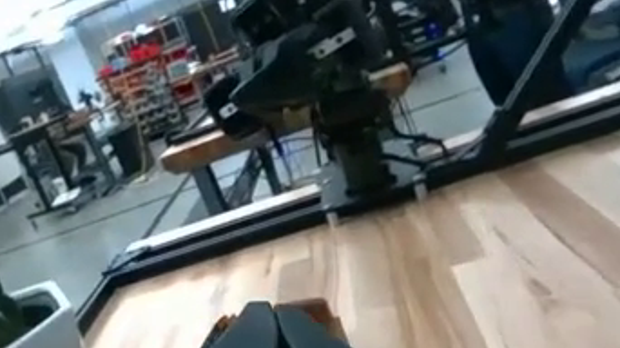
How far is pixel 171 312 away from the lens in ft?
2.07

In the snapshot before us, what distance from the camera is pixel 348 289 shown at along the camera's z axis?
0.55 m

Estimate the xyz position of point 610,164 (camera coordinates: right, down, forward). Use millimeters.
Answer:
(293, -7, 627)

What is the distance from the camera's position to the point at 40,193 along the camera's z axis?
17.308 feet

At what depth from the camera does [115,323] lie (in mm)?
656

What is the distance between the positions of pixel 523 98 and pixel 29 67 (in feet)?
17.68

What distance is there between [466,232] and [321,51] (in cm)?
22.1

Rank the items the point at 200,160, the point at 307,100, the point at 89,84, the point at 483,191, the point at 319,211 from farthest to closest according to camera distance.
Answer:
the point at 89,84
the point at 200,160
the point at 319,211
the point at 483,191
the point at 307,100

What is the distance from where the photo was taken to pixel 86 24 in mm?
5253

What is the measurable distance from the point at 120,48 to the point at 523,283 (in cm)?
530.7

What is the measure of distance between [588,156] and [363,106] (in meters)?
0.24

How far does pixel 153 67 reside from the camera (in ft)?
17.48

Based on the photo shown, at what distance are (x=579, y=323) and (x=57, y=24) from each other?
5.64 meters

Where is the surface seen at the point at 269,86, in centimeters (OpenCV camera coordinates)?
(-3.7, -7.6, 52.1)

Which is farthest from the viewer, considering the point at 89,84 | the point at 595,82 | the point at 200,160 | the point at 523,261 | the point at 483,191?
the point at 89,84

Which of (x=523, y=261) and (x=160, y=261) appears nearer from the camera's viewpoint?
(x=523, y=261)

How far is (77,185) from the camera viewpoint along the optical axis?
5383mm

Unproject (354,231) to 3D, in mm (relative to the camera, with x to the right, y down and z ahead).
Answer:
(49, 66, 683)

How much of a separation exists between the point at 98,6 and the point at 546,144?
5256 millimetres

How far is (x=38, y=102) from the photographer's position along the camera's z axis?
5.22 metres

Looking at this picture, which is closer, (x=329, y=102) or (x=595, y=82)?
(x=329, y=102)

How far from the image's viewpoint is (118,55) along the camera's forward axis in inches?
208.67

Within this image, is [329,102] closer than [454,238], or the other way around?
[454,238]
